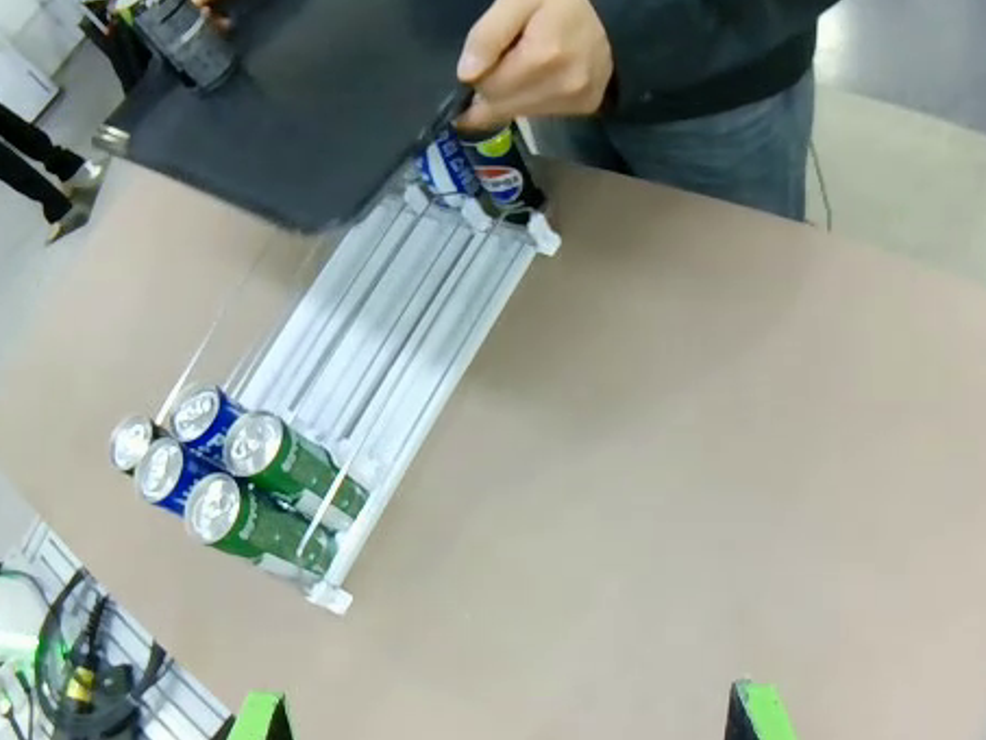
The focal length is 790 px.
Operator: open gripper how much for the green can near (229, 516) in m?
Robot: 0.046
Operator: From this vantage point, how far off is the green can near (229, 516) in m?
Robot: 0.527
